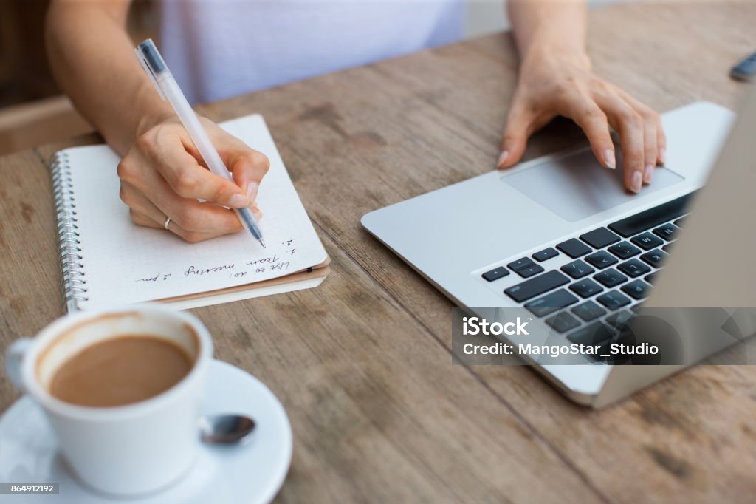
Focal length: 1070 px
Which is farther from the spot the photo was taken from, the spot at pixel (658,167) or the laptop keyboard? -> The spot at pixel (658,167)
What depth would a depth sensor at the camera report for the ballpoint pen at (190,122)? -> 0.628 m
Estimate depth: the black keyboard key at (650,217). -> 0.638 m
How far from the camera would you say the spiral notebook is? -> 0.621 m
